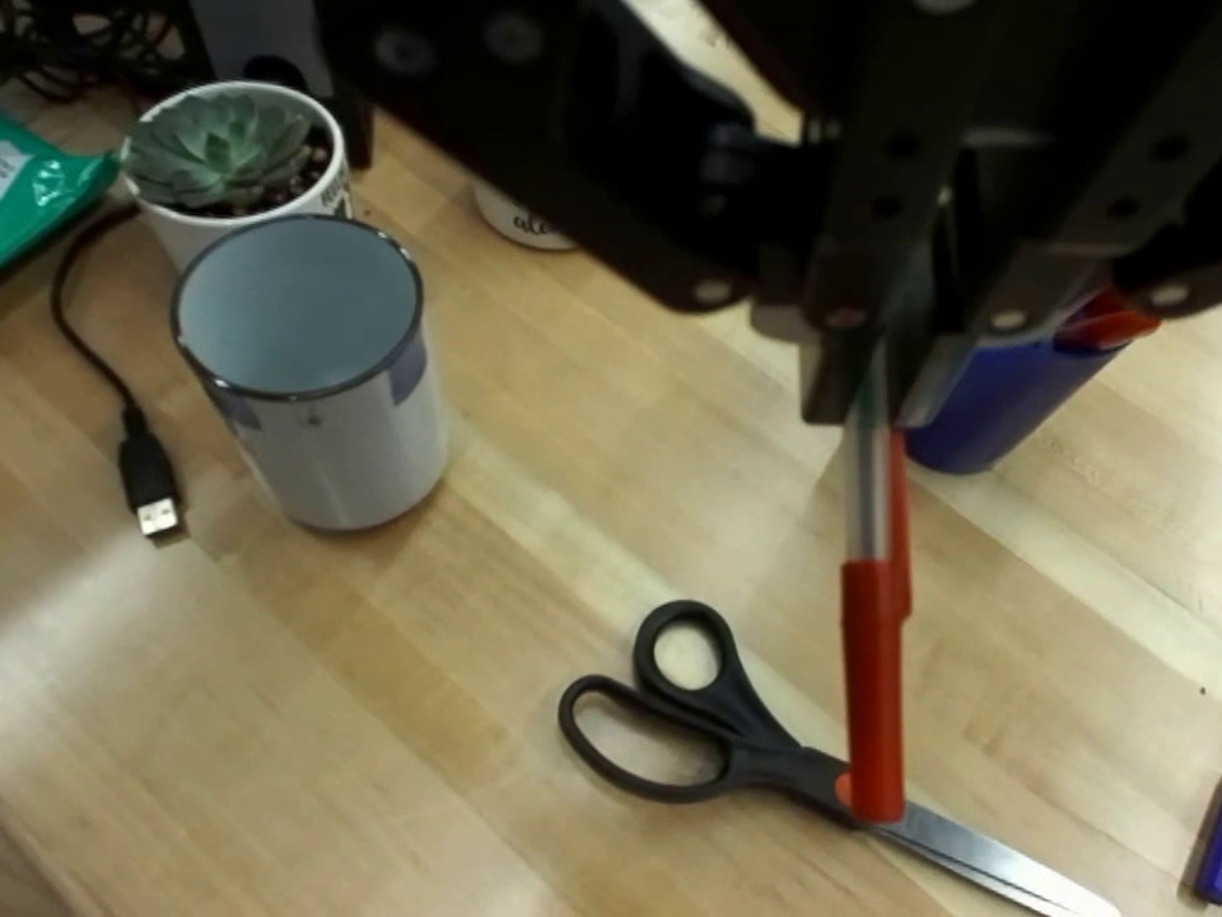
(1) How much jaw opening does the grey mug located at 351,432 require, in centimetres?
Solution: 8 centimetres.
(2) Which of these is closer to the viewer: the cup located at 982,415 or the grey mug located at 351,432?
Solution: The grey mug.
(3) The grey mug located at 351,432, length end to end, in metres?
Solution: 0.12 metres.
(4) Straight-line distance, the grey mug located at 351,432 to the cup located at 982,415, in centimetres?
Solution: 24 centimetres.
